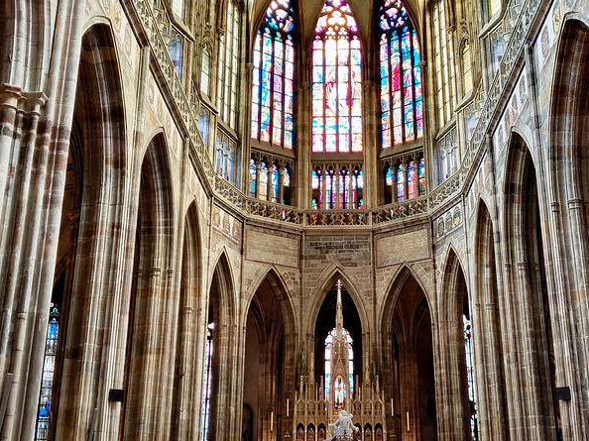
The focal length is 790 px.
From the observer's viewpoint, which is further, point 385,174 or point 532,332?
point 385,174

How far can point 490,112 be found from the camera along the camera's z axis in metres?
21.4

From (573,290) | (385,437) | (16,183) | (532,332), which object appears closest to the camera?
(16,183)

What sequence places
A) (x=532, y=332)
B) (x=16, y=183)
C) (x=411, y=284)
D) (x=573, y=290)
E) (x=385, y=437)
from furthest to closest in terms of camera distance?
(x=411, y=284) > (x=385, y=437) > (x=532, y=332) > (x=573, y=290) > (x=16, y=183)

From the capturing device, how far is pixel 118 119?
53.1 ft

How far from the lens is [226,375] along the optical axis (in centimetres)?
2689

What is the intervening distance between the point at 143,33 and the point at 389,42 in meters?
17.6

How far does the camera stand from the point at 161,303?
19.8 metres

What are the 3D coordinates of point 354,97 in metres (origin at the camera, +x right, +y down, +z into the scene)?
(2.52, -5.15, 32.74)

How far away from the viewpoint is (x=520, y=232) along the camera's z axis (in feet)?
64.0

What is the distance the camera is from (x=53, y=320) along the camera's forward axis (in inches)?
1209

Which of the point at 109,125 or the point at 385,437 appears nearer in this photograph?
the point at 109,125

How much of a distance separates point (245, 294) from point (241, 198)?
11.5 ft

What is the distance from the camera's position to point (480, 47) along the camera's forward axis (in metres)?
23.4

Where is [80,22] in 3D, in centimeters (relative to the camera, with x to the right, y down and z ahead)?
(-337, -314, 1253)

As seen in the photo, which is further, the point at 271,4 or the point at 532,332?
the point at 271,4

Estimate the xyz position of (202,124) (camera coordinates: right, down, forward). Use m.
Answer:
(-3.01, -3.18, 26.05)

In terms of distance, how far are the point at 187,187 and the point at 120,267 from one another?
6.50 meters

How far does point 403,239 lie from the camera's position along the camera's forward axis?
29.3m

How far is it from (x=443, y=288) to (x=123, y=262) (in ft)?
46.0

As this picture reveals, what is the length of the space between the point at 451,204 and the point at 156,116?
461 inches

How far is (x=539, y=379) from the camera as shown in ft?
61.0

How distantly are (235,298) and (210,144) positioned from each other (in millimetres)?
5446
